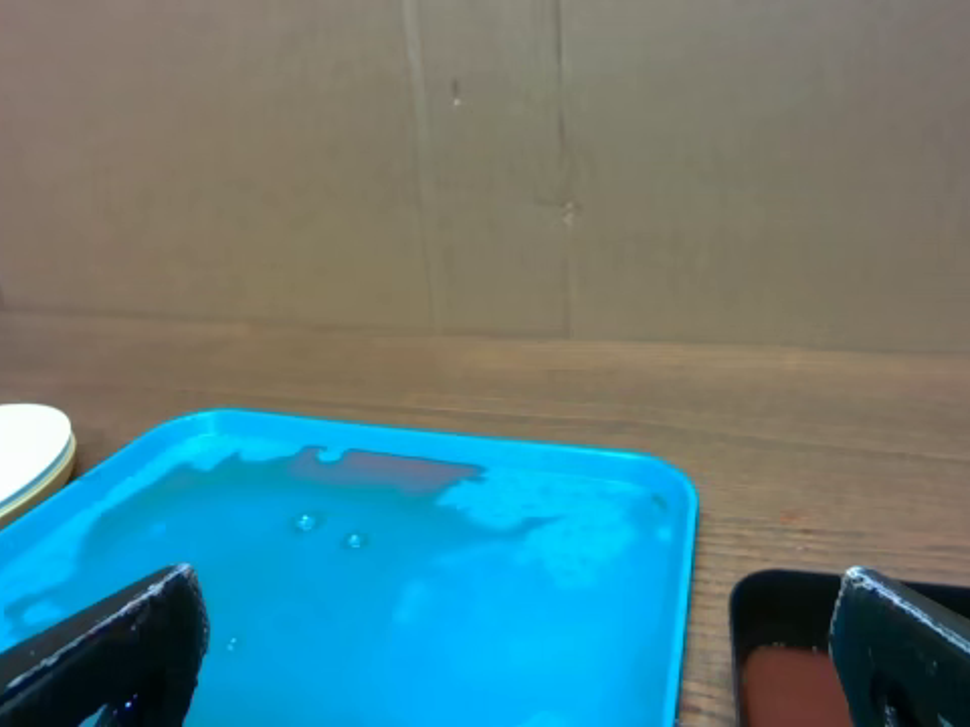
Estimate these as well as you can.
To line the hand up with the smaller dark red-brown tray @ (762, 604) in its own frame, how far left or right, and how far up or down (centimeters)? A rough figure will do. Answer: Right 11 cm and down 15 cm.
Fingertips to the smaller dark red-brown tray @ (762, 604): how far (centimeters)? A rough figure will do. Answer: 24 cm.
